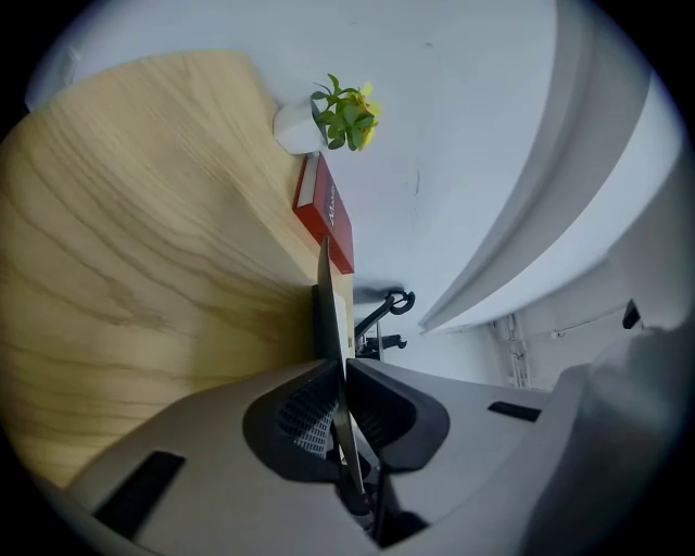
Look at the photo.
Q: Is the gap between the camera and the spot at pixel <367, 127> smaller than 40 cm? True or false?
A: true
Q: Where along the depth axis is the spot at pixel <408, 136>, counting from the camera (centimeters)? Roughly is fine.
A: 27 cm
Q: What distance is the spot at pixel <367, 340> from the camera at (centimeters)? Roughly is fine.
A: 242 cm
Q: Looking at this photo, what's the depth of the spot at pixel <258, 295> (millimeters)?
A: 149 mm
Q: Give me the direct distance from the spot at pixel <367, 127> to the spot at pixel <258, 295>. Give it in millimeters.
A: 252 mm
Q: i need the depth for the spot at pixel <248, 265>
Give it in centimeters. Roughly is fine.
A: 14 cm
